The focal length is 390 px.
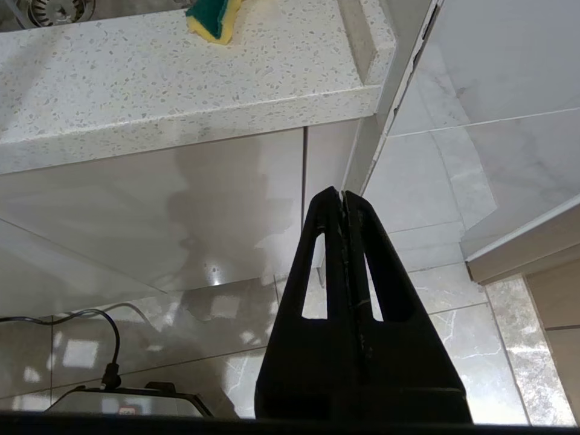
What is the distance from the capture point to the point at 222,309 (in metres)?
1.180

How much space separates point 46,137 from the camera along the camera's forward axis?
0.923 feet

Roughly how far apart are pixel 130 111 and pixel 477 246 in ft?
3.281

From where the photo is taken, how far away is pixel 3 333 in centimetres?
118.0

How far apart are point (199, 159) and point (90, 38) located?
134 millimetres

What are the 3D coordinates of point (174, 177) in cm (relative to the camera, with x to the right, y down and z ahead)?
(-12.3, -4.3, 41.9)

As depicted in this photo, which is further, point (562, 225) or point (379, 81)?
point (562, 225)

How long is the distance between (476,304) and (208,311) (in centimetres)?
80.8

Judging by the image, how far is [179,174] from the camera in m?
0.414

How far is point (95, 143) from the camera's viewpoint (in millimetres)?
300

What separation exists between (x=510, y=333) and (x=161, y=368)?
3.351ft

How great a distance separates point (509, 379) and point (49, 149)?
1219mm

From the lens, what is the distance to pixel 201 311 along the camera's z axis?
3.864ft

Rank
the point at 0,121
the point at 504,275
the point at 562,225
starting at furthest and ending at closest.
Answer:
the point at 504,275
the point at 562,225
the point at 0,121

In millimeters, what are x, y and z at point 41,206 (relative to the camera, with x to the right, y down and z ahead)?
(-272, -12, 432)

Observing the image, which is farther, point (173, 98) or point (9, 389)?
point (9, 389)

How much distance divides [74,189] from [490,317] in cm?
113.8

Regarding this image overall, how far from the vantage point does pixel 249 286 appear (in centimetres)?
120.2

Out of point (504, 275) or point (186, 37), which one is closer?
point (186, 37)

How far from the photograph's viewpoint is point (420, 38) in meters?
0.257

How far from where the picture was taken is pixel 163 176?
41.3 centimetres

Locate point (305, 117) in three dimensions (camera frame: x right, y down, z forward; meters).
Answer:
(0.012, -0.082, 0.320)

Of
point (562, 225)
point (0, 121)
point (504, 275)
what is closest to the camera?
point (0, 121)
